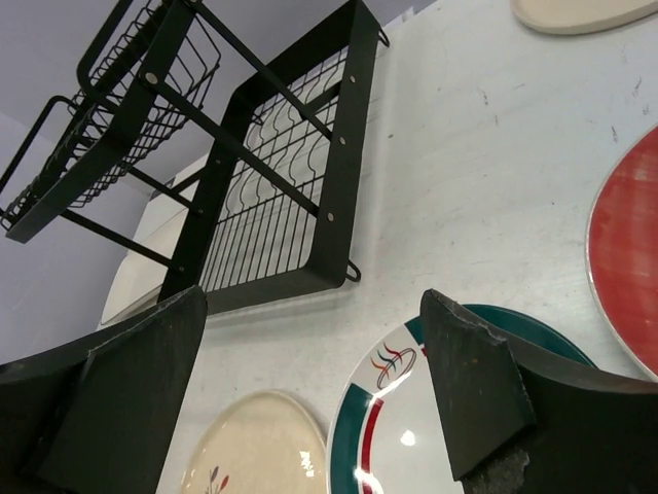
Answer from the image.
Query: How far do the fingertips need to slide left or right to match up with the plate near (387, 447), in cm? Round it. Write numbers in words.
Result: right: five centimetres
Query: Please report the distance between the fingertips and the rack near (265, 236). [cm] Round it. Write numbers in words.
Result: forty centimetres
